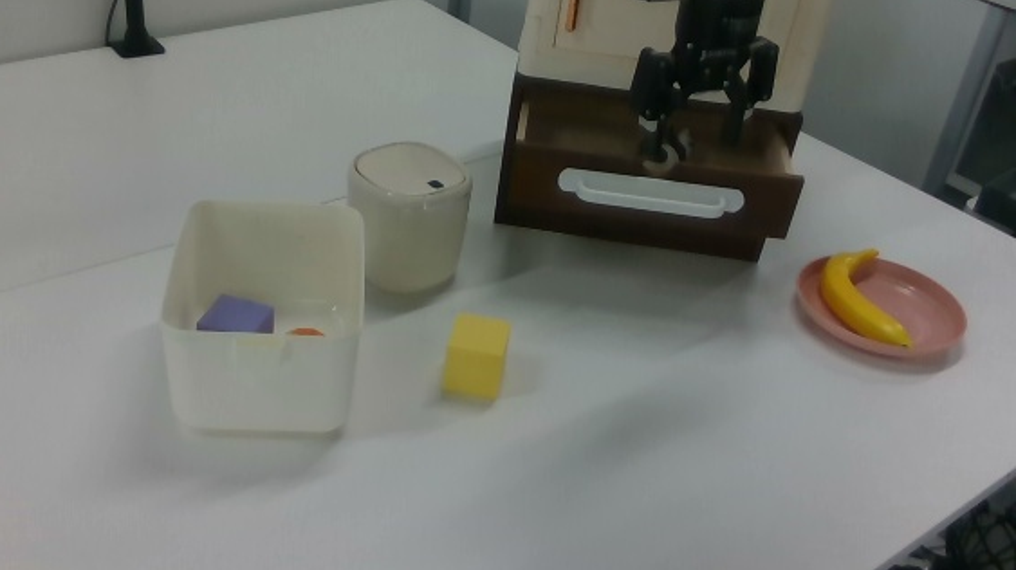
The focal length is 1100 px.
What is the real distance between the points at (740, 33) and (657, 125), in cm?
11.5
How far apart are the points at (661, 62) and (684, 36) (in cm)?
3.4
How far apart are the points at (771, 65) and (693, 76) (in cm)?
9.0
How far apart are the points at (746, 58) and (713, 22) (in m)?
0.08
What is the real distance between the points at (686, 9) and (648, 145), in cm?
13.2
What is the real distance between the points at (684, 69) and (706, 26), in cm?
4.8
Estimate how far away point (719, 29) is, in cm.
98.5
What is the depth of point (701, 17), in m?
0.99
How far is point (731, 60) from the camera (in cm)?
103.5
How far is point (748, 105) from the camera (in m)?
1.07
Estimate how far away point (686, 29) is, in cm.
100.4
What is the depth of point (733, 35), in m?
0.99
